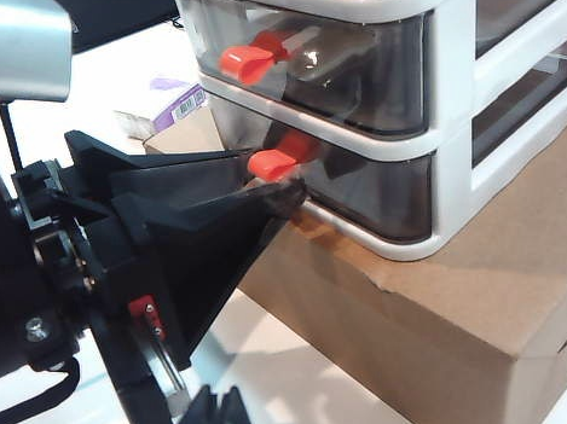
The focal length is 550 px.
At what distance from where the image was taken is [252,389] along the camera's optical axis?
0.29m

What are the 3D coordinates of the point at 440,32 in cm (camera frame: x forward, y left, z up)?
(16.6, -4.7, 5.4)

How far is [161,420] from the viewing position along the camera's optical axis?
0.18 metres

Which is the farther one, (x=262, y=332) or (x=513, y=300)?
(x=262, y=332)

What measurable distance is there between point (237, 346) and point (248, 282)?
3.7 centimetres

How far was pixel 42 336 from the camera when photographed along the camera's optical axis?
0.568 ft

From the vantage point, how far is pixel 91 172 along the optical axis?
22.3cm

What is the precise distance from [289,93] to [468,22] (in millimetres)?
72

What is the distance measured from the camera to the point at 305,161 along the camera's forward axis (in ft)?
0.76

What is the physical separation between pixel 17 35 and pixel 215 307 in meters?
0.12

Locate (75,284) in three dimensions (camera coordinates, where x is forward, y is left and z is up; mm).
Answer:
(166, 63, -22)

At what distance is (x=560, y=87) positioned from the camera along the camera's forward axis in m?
0.26

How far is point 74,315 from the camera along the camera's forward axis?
0.17 m

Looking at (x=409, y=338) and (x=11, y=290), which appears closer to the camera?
(x=11, y=290)

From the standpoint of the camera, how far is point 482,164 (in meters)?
0.23

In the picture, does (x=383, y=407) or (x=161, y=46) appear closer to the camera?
(x=383, y=407)

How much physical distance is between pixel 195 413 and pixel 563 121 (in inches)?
9.26

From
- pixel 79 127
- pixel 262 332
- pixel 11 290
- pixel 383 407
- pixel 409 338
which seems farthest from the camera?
pixel 79 127

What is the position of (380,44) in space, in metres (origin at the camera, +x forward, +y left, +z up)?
(0.171, -0.030, 0.053)

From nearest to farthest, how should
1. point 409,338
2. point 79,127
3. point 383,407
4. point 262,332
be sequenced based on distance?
point 409,338 → point 383,407 → point 262,332 → point 79,127

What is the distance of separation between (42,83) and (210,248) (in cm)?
8.5

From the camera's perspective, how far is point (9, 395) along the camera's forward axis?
0.32 m

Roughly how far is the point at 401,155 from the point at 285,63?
0.06 meters
